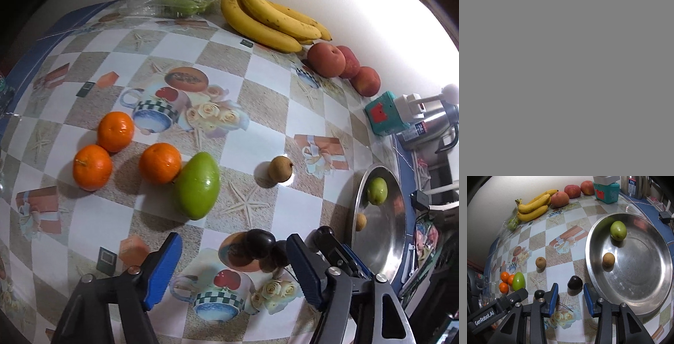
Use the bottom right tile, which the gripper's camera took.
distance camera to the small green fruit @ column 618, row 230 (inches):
5.0
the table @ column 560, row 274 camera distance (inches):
6.6
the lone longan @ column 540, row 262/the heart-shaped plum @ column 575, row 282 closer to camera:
heart-shaped plum
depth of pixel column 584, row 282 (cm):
14.8
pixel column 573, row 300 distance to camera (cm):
14.3
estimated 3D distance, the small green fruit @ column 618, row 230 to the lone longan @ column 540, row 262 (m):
0.177
